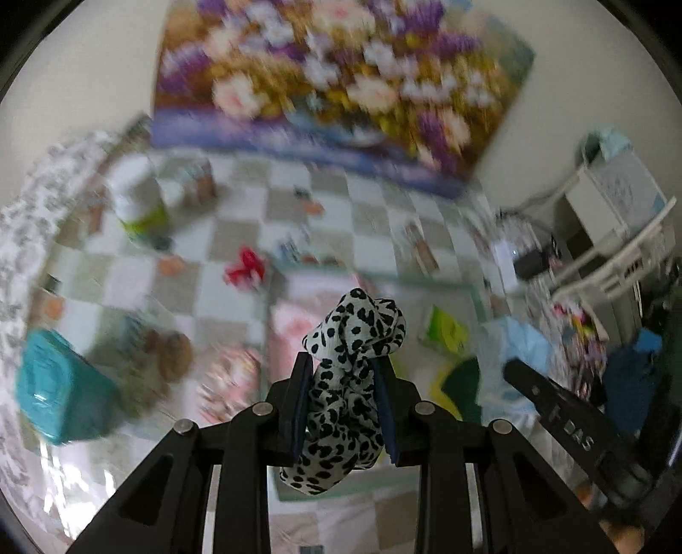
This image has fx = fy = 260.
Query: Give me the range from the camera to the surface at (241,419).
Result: 0.068 m
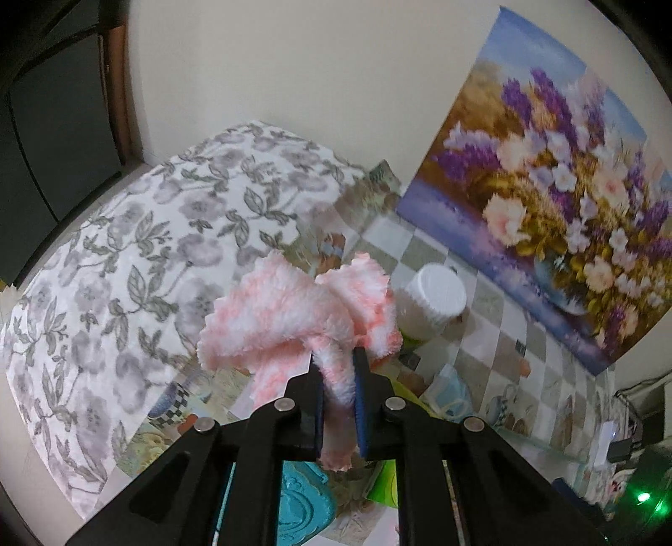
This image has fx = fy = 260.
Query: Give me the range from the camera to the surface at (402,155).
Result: 0.402 m
